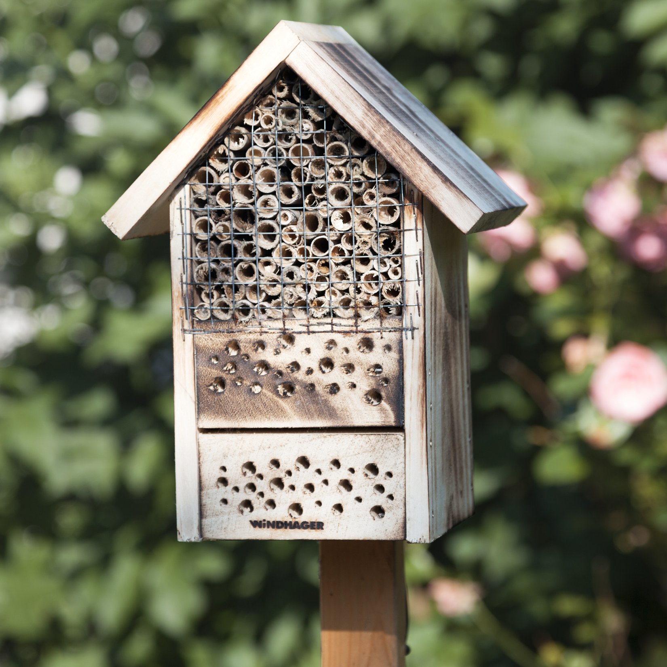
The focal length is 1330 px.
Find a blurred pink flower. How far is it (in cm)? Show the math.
Position in the image: (612, 206)
Opposite edges: (609, 237), (615, 177)
Size in pixels = sqrt((615 - 609)^2 + (237 - 177)^2) = 60 px
Actual size: about 5.5 cm
Distance from the camera = focal length * actual size / size in pixels = 1330 * 5.5 / 60 = 121.9 cm
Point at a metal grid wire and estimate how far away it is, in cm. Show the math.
Position in the image: (295, 225)
Opposite edges: (277, 75), (313, 329)
Size in pixels = sqrt((313 - 277)^2 + (329 - 75)^2) = 257 px
Actual size: about 14.4 cm
Distance from the camera = focal length * actual size / size in pixels = 1330 * 14.4 / 257 = 74.5 cm
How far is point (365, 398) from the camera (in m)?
0.735
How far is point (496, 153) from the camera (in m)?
1.320
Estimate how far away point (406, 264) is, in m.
0.724
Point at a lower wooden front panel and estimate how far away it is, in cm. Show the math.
Position in the image: (302, 486)
Opposite edges: (201, 484), (403, 487)
Size in pixels = sqrt((403 - 201)^2 + (487 - 484)^2) = 202 px
Actual size: about 11.3 cm
Distance from the camera = focal length * actual size / size in pixels = 1330 * 11.3 / 202 = 74.4 cm
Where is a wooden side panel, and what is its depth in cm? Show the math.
Position in the image: (416, 373)
Opposite edges: (411, 184), (416, 541)
Size in pixels = sqrt((416 - 411)^2 + (541 - 184)^2) = 357 px
Actual size: about 19.5 cm
Distance from the camera = focal length * actual size / size in pixels = 1330 * 19.5 / 357 = 72.6 cm
